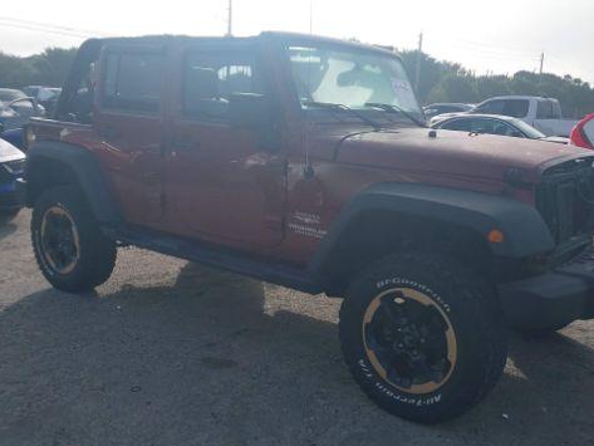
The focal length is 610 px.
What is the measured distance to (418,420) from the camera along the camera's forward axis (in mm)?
3226

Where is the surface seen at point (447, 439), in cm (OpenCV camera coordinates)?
(79, 113, 314)

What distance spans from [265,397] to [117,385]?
0.91 meters

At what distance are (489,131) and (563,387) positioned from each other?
690 centimetres

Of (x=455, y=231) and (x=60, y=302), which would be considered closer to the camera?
(x=455, y=231)

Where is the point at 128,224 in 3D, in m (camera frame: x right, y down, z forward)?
(-1.38, 0.01, 4.97)

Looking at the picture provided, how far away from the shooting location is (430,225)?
3.31 meters

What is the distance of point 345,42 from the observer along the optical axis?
4.44 m

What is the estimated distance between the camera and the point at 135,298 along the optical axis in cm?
527

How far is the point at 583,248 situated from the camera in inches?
148

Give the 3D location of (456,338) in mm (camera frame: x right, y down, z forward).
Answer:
(803, 582, 3027)

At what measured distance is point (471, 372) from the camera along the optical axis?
9.85ft

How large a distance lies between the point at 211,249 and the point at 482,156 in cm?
206

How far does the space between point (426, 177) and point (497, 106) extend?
1272 centimetres

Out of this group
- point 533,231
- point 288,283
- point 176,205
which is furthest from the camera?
point 176,205

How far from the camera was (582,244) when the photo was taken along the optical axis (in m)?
3.70

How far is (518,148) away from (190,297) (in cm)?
309

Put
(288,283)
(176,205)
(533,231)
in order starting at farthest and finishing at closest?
(176,205) > (288,283) > (533,231)

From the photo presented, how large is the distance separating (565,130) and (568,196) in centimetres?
1202

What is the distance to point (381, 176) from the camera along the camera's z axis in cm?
339

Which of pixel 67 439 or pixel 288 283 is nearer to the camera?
pixel 67 439

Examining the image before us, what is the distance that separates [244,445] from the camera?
304 centimetres
